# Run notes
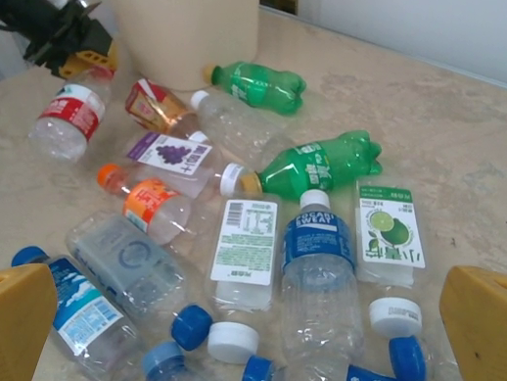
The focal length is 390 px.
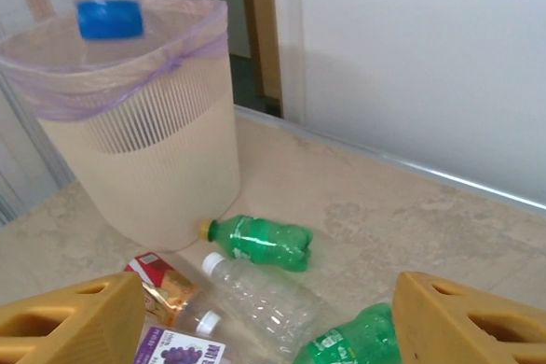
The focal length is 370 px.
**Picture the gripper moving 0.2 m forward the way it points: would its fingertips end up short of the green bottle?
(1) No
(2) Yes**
(1)

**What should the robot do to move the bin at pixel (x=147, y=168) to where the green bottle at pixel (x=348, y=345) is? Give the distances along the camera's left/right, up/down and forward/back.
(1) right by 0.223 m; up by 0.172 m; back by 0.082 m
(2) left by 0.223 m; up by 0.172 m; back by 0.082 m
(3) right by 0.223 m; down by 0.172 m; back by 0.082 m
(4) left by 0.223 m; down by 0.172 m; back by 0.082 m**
(3)

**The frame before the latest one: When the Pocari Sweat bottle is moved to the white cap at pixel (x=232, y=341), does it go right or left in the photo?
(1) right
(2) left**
(2)

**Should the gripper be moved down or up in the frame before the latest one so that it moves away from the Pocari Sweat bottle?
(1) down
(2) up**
(2)

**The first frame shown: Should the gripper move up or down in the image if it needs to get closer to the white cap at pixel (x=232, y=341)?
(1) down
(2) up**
(1)

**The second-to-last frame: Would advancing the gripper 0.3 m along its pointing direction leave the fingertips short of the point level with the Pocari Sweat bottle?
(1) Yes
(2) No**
(2)

